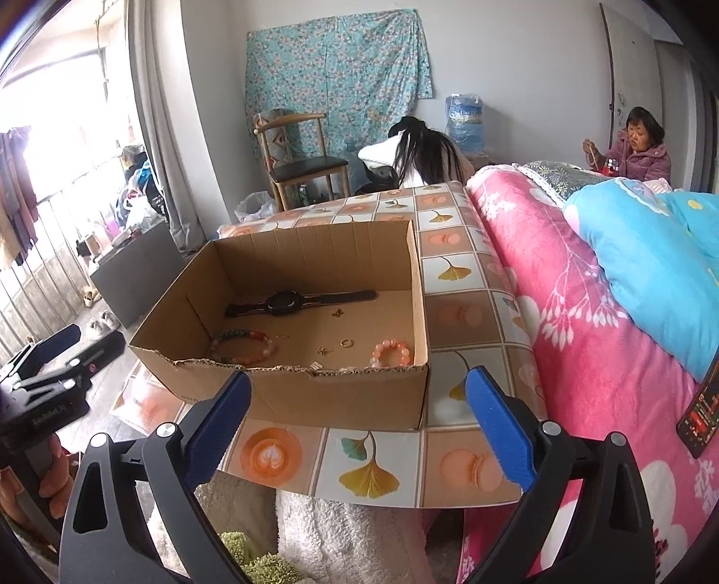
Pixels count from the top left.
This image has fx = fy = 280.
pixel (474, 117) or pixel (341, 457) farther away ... Pixel (474, 117)
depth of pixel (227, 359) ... 33.2 cm
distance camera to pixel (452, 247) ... 46.5 cm
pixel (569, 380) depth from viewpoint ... 23.9 cm
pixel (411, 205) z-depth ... 64.1 cm
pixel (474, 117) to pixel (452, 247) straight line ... 148.9 cm
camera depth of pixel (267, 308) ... 39.4 cm
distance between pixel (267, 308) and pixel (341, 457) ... 24.3 cm
